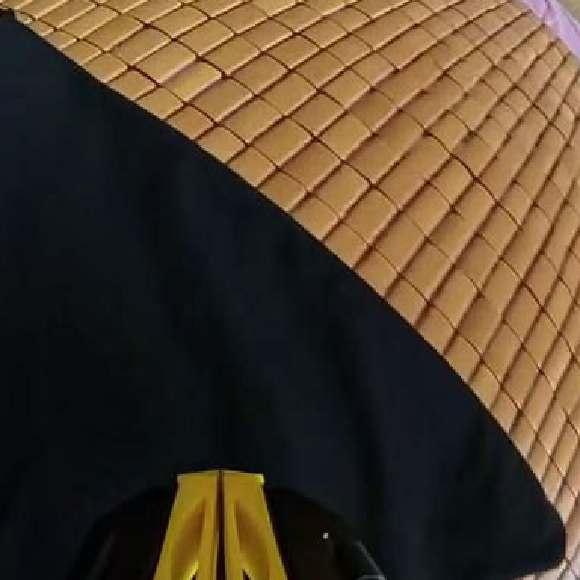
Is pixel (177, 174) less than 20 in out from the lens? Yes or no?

yes

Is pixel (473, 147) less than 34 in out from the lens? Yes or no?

yes

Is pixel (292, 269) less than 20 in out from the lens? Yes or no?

yes

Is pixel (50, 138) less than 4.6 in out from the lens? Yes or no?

no

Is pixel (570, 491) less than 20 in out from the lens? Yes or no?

yes

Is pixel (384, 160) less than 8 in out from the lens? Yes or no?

no

